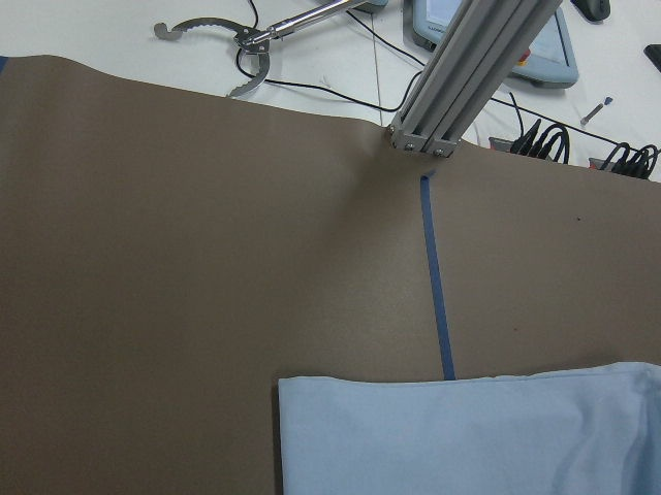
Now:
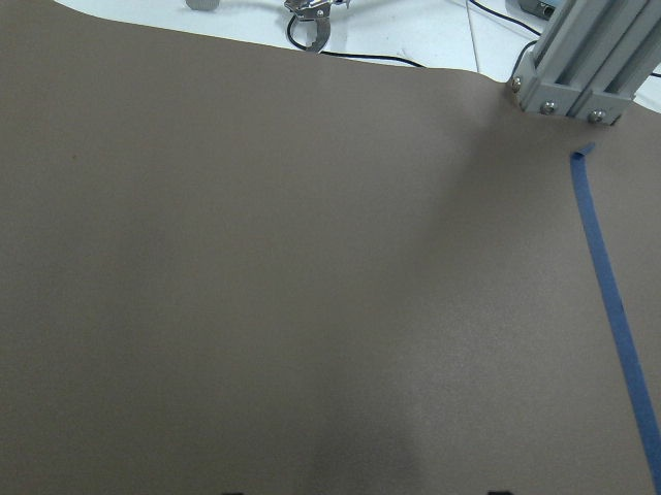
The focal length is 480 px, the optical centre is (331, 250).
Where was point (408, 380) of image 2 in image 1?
[320, 307]
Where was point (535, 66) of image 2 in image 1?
[401, 121]
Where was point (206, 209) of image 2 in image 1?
[204, 214]
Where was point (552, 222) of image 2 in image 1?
[405, 219]
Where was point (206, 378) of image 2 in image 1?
[215, 308]
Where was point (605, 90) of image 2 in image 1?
[442, 137]
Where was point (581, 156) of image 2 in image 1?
[427, 178]
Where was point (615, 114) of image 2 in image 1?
[449, 151]
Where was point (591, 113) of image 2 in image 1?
[435, 151]
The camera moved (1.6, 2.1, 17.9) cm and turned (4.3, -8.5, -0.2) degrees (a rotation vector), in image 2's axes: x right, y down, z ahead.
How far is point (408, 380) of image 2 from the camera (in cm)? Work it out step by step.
Match in image 1: (320, 307)
Lens distortion: small
Without the rotation = (320, 307) rotated by (-4.3, 8.5, 0.2) degrees = (392, 345)
Shift in y = 345 - 380 = -35 px
Pixels from centre = 345 - 250 = 95 px
Depth = (focal length * move down - pixels from centre * move ahead) / shift = (480 * 2.1 - 95 * 17.9) / (-35) = (1008 - 1700.5) / (-35) = -692.5 / (-35) = 19.8 cm
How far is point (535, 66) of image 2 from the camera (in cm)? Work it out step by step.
Match in image 1: (401, 121)
Lens distortion: small
Without the rotation = (401, 121) rotated by (-4.3, 8.5, 0.2) degrees = (474, 156)
Shift in y = 156 - 66 = 90 px
Pixels from centre = 156 - 250 = -94 px
Depth = (focal length * move down - pixels from centre * move ahead) / shift = (480 * 2.1 - (-94) * 17.9) / 90 = (1008 - (-1682.6)) / 90 = 2690.6 / 90 = 29.9 cm
